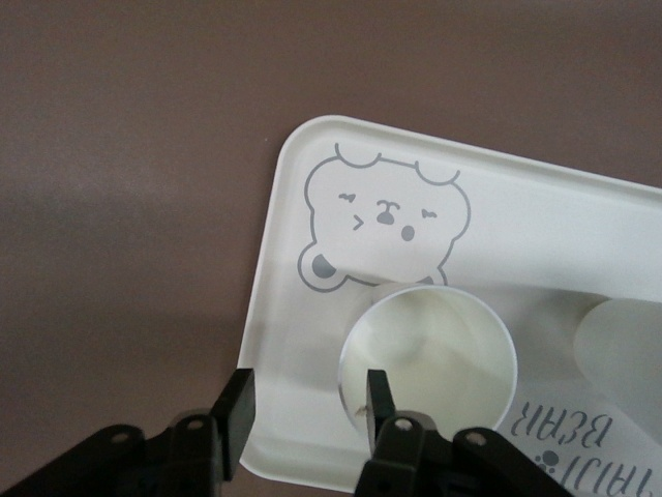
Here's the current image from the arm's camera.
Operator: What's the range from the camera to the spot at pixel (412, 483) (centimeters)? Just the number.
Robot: 8.6
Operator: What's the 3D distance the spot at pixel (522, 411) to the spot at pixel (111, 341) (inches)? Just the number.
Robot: 10.4
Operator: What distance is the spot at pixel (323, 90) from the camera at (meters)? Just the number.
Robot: 0.243
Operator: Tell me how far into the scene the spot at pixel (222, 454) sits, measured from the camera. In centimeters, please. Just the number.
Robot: 12.3
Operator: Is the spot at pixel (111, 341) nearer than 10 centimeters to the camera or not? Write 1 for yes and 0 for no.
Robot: 0
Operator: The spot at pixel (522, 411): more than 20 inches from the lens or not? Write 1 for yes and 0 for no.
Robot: 0
